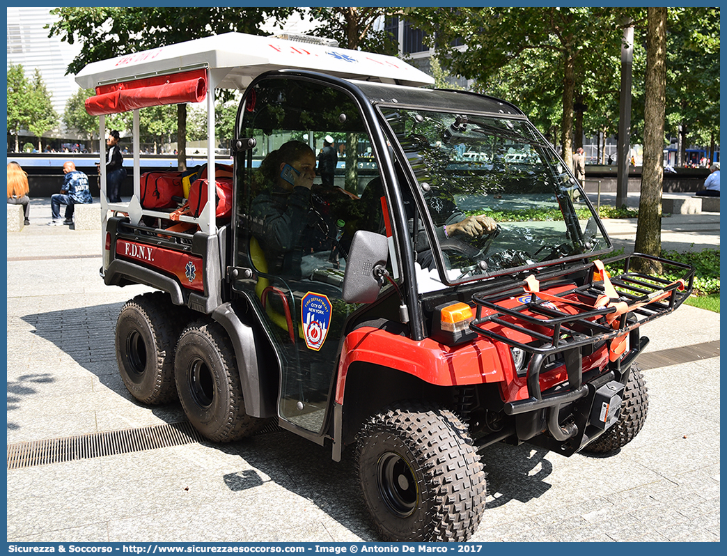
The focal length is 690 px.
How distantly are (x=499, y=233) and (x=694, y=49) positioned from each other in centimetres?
1387

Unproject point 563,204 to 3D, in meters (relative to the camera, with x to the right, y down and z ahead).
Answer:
(1.17, -0.43, 4.08)

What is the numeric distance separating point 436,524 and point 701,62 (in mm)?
26134

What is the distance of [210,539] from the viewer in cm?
346

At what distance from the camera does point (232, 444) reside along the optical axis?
4602 mm

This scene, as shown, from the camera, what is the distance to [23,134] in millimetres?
59969

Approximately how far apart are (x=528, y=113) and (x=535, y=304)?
33.3 m

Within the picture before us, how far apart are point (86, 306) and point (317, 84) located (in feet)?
19.2

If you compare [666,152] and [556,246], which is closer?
[556,246]

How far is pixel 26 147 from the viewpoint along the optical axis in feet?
211

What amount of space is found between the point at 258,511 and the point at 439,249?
1736mm

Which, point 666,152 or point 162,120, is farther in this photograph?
point 666,152

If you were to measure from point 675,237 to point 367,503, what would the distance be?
13.5 meters

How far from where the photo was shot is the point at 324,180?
3900 mm

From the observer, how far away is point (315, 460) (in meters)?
4.39

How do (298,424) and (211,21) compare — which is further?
(211,21)

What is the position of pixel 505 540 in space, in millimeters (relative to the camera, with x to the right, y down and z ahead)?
(714, 1315, 3473)

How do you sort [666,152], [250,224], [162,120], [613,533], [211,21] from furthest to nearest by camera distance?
[666,152] → [162,120] → [211,21] → [250,224] → [613,533]

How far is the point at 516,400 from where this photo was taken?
126 inches

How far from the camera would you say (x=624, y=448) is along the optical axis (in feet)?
15.1

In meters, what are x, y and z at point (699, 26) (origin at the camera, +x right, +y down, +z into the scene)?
(8.01, -5.98, 16.50)

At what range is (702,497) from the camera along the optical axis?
13.0 ft

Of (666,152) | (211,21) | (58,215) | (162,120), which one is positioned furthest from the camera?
(666,152)
